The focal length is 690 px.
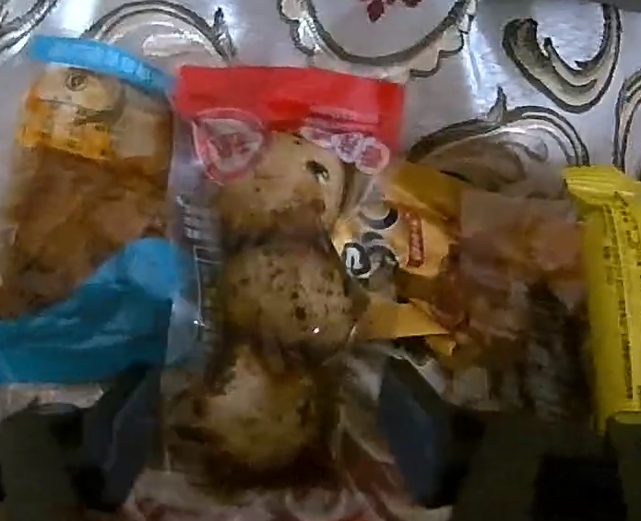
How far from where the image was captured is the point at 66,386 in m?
0.15

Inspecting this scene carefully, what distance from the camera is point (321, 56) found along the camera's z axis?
0.18 m

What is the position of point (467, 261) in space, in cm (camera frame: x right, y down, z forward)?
(4.0, 0.1, 18.3)

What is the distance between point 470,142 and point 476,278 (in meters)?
0.04

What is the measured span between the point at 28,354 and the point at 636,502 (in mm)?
128

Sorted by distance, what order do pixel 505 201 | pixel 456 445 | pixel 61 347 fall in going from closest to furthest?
pixel 456 445 → pixel 61 347 → pixel 505 201

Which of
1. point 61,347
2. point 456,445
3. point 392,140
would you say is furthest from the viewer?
point 392,140

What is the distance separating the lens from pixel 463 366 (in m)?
0.17

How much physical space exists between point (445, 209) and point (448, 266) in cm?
1.7

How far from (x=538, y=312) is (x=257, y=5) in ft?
0.37

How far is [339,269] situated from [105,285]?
0.05 m

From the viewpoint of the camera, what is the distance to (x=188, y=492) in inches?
5.81

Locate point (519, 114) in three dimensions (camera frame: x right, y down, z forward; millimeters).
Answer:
(57, -40, 184)

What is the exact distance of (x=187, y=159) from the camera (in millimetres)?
157

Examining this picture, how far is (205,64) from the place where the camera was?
0.576 ft

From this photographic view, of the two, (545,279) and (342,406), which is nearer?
(342,406)

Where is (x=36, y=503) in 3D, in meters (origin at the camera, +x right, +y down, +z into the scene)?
(-0.032, 0.029, 0.071)

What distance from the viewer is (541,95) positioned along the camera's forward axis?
187 millimetres

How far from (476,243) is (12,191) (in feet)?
0.40

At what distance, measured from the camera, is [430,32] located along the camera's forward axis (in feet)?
0.59

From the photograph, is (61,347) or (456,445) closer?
(456,445)

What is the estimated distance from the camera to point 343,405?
0.15 metres

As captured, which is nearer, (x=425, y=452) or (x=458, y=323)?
(x=425, y=452)
